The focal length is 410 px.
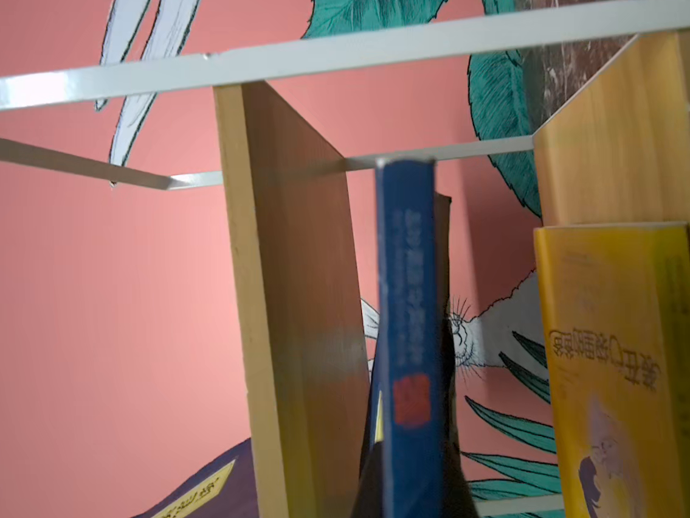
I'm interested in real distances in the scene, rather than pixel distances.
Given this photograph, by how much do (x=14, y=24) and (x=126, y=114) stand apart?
19.4cm

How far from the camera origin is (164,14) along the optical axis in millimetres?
569

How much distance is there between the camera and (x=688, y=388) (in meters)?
0.13

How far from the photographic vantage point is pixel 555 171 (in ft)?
0.89

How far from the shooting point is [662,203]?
146 mm

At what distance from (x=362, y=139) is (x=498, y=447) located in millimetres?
393

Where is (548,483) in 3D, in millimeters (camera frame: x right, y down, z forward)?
(246, 251, 472)

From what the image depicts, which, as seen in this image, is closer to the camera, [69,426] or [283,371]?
[283,371]

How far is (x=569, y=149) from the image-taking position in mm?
240

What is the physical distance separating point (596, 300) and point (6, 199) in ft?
2.40

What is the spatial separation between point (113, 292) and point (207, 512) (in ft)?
1.34

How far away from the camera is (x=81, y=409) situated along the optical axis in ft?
2.03

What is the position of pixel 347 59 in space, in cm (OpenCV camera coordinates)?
(0.2, -6.9, 14.9)

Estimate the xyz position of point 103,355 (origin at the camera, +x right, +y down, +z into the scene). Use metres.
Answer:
(-0.307, 0.115, 0.609)

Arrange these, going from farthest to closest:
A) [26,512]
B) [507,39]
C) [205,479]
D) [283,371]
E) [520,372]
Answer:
[26,512] → [520,372] → [205,479] → [283,371] → [507,39]

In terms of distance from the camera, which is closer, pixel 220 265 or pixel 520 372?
pixel 520 372

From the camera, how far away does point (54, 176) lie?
61.9 centimetres

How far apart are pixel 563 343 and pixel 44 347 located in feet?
2.15

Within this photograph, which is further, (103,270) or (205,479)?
(103,270)

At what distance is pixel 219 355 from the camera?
0.57 m

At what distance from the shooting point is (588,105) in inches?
8.05

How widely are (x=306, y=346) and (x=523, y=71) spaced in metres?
0.41

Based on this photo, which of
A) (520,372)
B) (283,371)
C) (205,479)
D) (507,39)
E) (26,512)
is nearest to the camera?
(507,39)
